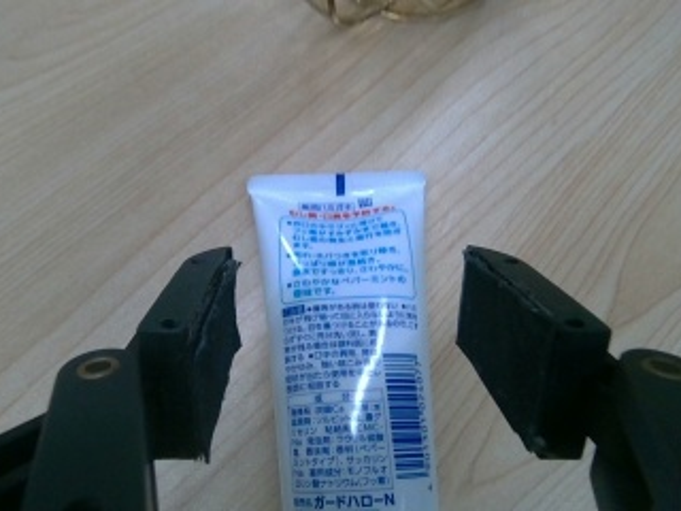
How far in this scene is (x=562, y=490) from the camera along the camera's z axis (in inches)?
5.84

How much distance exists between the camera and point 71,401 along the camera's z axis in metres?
0.06

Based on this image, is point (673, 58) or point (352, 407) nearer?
point (352, 407)

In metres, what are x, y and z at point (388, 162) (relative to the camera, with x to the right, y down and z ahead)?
(0.017, -0.034, 0.174)

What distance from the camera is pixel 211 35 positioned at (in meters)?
0.18

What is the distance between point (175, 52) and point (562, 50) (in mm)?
155

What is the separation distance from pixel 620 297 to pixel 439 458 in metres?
0.08

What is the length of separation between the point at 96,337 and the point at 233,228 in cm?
6.0

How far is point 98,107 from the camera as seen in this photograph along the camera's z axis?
17.4cm

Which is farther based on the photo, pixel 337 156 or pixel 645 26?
pixel 645 26

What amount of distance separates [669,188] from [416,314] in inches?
4.41

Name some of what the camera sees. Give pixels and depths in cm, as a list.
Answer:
- tube [343,320]: 13.2 cm

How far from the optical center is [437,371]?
15.5 centimetres

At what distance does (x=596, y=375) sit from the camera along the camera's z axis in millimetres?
74

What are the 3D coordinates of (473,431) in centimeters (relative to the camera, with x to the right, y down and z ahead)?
(4.2, 5.6, 15.1)

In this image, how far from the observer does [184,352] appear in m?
0.07

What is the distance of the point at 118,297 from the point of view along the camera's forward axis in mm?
155

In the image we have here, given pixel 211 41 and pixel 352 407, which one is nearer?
pixel 352 407
